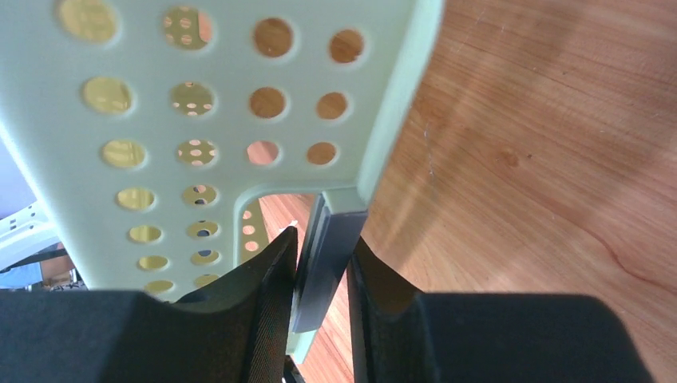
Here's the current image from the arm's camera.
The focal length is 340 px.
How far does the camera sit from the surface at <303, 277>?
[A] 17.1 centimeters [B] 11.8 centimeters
B
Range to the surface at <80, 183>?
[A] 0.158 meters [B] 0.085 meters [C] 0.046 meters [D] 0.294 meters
B
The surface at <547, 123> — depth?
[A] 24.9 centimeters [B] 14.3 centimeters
B
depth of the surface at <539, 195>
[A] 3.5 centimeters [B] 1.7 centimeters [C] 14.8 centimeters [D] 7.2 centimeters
C
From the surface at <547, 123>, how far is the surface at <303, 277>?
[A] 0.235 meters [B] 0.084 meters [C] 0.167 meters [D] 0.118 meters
D
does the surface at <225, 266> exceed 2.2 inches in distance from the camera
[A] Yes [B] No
A
